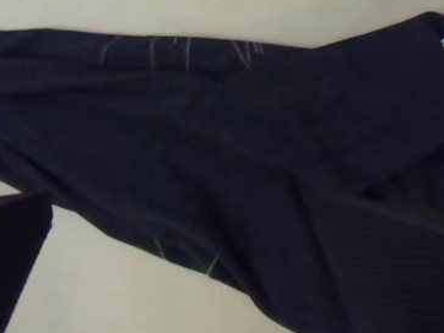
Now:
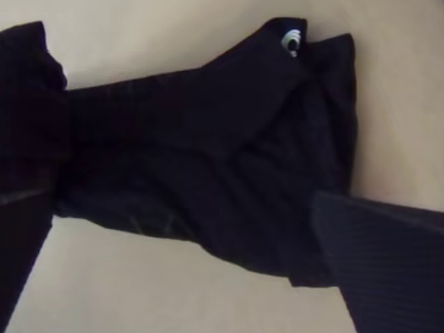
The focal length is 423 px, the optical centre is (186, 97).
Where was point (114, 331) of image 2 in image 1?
out of view
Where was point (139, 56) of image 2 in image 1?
[207, 7]
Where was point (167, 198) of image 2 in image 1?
[217, 225]
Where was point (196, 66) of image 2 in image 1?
[301, 45]
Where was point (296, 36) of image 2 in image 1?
out of view
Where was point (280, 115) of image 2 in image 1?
[416, 153]
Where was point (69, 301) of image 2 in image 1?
[38, 311]
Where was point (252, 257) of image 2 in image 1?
[322, 328]
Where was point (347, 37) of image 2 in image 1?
out of view
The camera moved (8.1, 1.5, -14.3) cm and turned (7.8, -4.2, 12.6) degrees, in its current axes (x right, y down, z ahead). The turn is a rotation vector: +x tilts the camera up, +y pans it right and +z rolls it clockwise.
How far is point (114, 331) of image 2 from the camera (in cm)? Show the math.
In image 1: out of view, so can't triangulate
Depth by eye ≈ 41.9 cm
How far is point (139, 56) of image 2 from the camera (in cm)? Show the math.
In image 1: (207, 7)
Lens distortion: small
Corrected for the turn = (207, 7) rotated by (-7.8, 4.2, -12.6) degrees = (224, 59)
Disparity in x = 224 - 139 = 85 px
Pixels from centre = 224 - 186 = 38 px
Depth = (focal length * move right - pixels from centre * move ahead) / disparity = (423 * 8.1 - 38 * (-14.3)) / 85 = (3426.3 - (-543.4)) / 85 = 3969.7 / 85 = 46.7 cm
